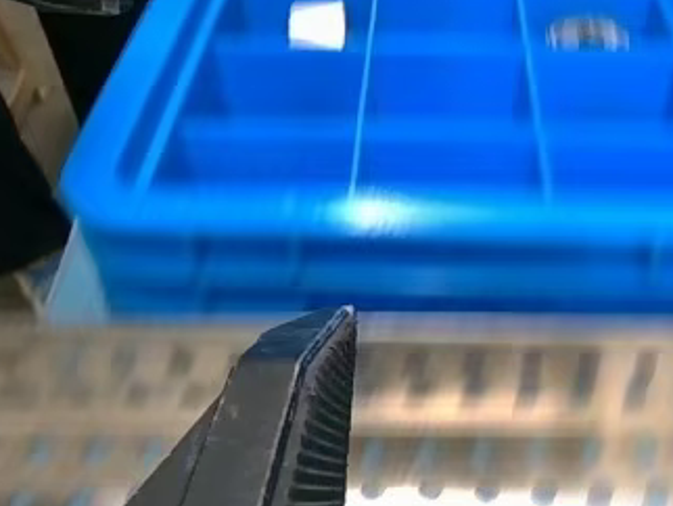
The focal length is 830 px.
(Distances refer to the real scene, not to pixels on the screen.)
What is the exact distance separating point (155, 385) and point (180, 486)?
0.491ft

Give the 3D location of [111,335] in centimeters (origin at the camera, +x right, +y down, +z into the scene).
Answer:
(-5.5, 2.1, 21.1)

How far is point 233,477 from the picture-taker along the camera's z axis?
0.226ft

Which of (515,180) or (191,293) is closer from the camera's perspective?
(191,293)

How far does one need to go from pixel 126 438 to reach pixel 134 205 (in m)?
0.062

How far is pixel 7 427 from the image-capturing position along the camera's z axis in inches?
8.84

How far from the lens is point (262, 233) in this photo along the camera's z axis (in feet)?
0.635

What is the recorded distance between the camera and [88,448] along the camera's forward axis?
219 mm

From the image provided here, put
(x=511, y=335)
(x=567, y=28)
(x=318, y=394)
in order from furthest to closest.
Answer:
1. (x=567, y=28)
2. (x=511, y=335)
3. (x=318, y=394)

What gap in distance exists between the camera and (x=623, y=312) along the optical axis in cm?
20.0

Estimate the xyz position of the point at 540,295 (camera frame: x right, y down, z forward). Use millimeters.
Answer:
(51, 11, 200)

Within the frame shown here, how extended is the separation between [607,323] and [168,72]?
151 millimetres

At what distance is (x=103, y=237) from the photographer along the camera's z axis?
202 mm

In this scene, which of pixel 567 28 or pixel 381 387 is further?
pixel 567 28

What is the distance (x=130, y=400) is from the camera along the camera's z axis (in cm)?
21.7

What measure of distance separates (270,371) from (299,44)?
22.3cm

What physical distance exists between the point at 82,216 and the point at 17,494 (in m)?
0.073

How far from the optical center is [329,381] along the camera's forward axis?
0.086 m

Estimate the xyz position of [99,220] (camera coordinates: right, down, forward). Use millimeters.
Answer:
(-56, -7, 202)

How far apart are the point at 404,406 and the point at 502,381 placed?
2.7 centimetres

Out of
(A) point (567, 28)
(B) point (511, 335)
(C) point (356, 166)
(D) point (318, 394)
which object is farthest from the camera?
(A) point (567, 28)

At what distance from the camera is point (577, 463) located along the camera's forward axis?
0.209 m

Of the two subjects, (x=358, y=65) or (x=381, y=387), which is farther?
(x=358, y=65)
